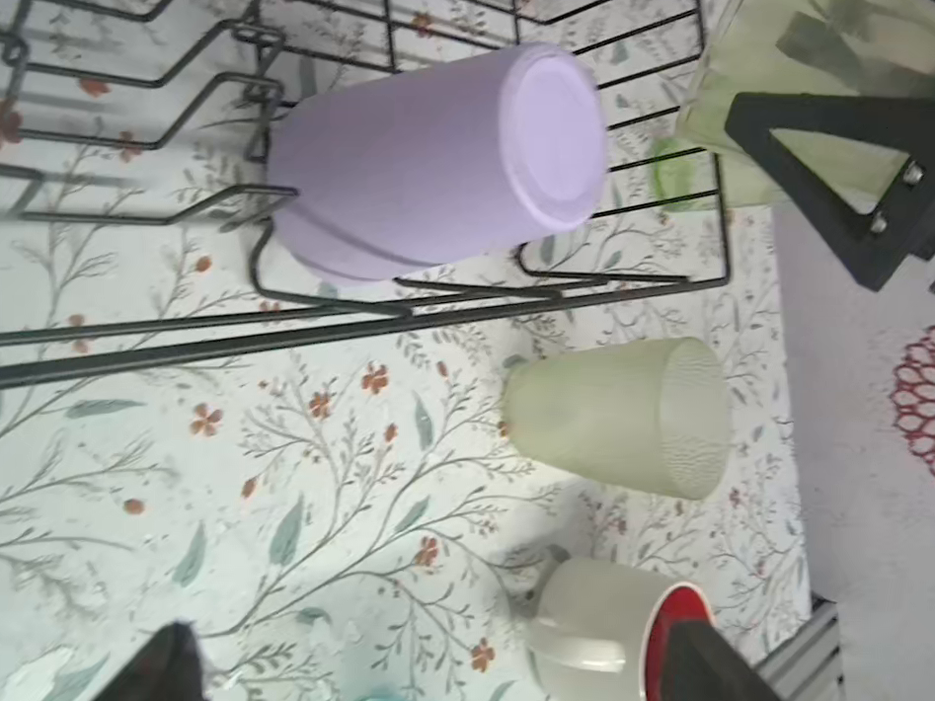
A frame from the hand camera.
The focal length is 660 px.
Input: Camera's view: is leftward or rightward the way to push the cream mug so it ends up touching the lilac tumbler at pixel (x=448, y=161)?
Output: Leftward.
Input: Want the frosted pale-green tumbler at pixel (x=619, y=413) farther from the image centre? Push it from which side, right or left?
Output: Left.
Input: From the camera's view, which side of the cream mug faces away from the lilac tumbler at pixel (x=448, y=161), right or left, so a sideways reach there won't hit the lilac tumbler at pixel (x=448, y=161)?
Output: Right.
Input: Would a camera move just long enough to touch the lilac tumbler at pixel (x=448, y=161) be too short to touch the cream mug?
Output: Yes.
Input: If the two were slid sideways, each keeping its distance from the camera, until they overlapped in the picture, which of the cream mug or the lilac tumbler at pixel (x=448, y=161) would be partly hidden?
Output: The cream mug.
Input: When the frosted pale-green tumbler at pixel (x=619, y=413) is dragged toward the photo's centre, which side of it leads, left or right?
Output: Left.
